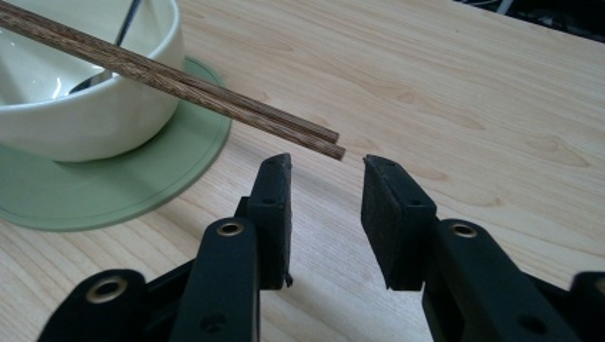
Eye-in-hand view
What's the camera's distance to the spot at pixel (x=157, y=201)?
17.2 cm
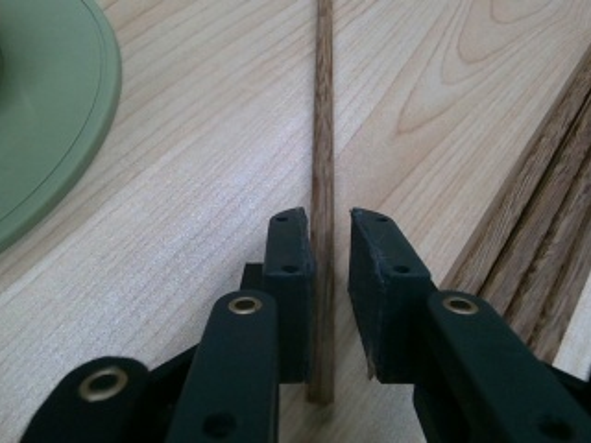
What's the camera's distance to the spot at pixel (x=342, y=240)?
10.3 cm
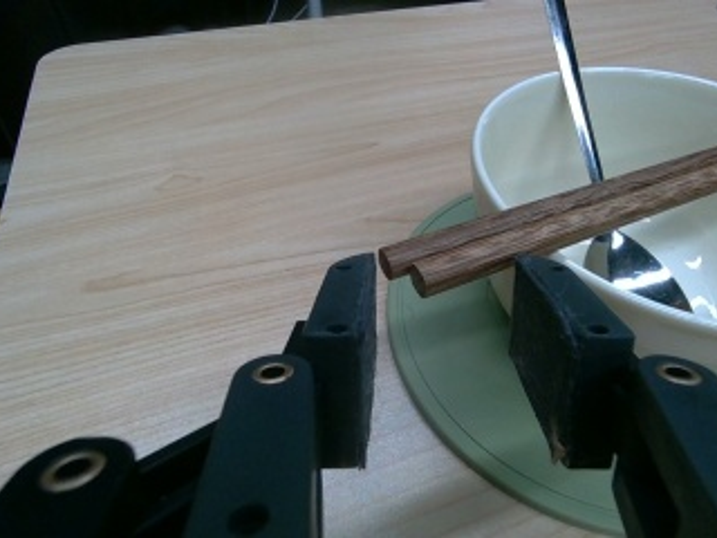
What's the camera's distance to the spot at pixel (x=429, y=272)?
9.3 cm
